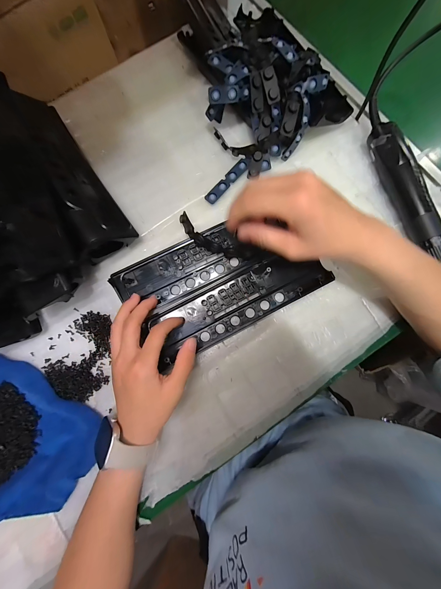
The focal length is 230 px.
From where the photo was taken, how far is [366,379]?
1.056 metres

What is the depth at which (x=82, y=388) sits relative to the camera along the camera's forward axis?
0.290 meters

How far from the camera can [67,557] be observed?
0.758ft

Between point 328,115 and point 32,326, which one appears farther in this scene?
point 328,115

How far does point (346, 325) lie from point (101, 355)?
1.041 feet

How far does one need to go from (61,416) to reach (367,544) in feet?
1.046

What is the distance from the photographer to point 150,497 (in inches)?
10.76

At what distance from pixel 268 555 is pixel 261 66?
0.510 metres

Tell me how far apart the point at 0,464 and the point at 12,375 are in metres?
0.097

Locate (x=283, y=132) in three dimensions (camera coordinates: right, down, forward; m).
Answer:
(0.083, -0.212, 0.304)

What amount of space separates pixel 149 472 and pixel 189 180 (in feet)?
1.272

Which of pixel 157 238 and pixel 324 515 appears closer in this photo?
pixel 324 515

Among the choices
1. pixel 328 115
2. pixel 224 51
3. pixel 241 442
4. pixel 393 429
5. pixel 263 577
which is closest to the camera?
pixel 263 577

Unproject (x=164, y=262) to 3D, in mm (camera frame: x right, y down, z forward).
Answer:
(-75, -43, 314)

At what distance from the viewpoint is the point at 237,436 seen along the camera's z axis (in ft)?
0.927

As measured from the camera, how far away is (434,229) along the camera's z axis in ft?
0.954

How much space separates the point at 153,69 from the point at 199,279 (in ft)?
1.197

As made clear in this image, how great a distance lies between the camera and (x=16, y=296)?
252 mm

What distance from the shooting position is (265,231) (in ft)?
0.740

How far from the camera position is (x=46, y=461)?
0.275 meters

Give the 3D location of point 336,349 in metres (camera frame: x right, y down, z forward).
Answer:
(0.146, 0.069, 0.294)

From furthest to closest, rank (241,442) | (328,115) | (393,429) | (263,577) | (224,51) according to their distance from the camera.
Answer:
(328,115), (224,51), (241,442), (393,429), (263,577)

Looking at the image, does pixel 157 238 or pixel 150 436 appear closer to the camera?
pixel 150 436
